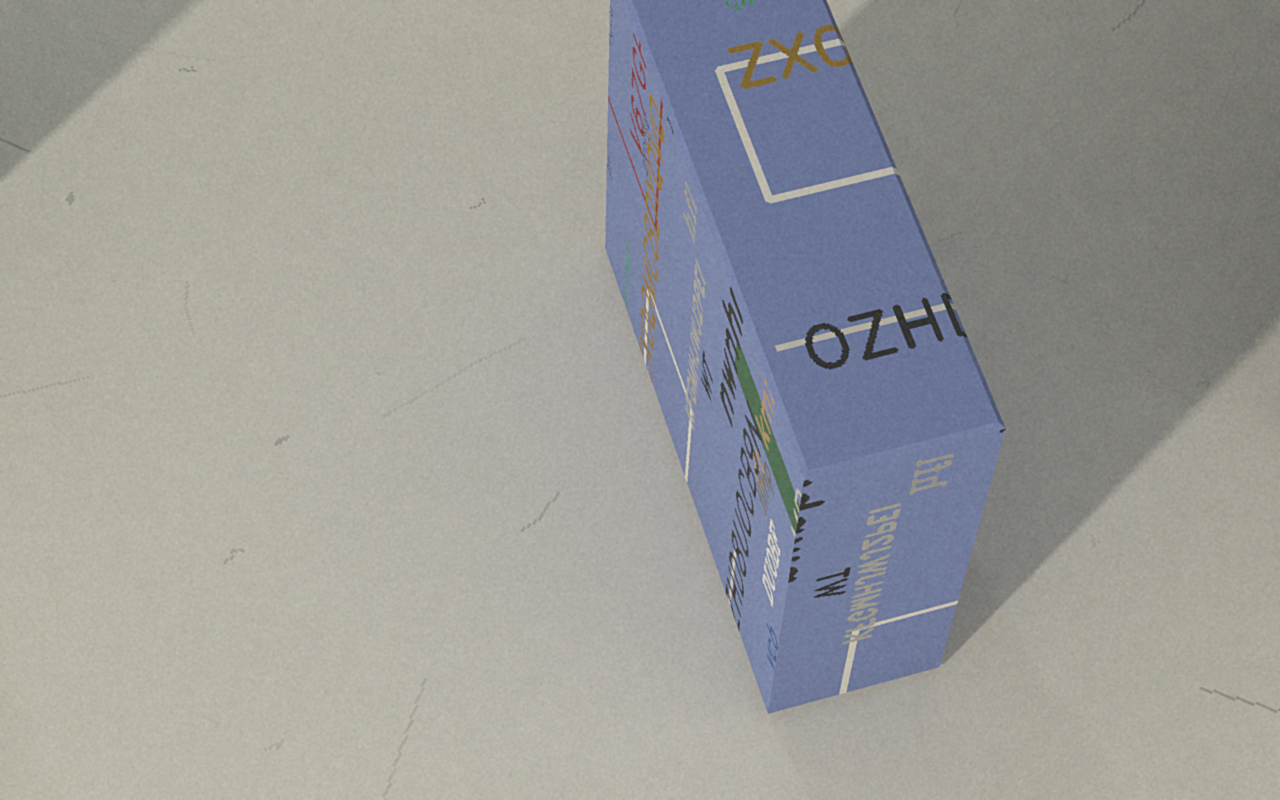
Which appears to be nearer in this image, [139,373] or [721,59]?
[721,59]

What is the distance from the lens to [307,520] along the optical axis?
414 mm

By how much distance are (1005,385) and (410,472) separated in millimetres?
93

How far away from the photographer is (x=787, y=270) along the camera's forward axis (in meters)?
0.351

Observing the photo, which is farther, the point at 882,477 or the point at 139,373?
the point at 139,373

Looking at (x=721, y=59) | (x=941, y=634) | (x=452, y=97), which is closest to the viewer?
(x=721, y=59)

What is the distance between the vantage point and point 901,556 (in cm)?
36.5

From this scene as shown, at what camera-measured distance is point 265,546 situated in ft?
1.350

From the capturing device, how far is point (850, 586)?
0.369 m

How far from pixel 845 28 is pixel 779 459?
0.135 m

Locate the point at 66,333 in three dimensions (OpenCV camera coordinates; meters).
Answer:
(-0.089, -0.010, 0.429)

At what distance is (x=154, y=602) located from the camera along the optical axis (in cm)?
40.7

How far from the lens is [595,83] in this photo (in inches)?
17.92

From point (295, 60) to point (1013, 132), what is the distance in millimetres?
119

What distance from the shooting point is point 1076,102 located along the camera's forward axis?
45.5cm

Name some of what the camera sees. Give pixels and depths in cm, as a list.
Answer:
- box [795, 339]: 34.6 cm

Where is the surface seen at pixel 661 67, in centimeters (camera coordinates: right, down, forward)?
(0.3, -4.4, 36.7)

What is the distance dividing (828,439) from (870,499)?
1.3cm
